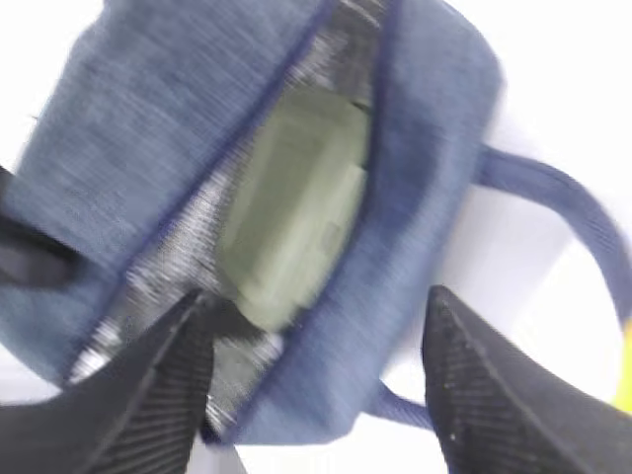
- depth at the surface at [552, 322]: 20.0 cm.
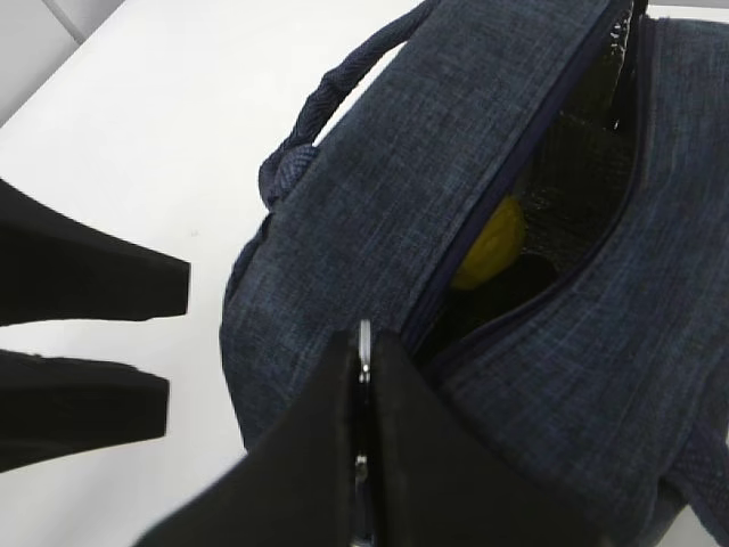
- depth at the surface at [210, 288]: 43.2 cm.
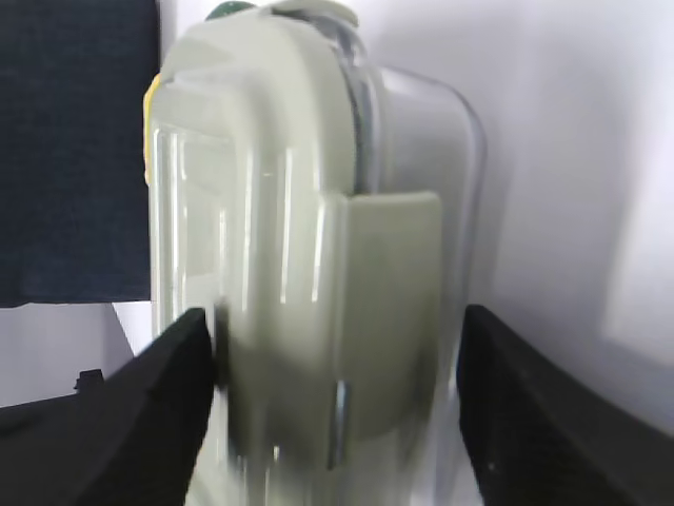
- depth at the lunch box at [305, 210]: 8.2 cm.
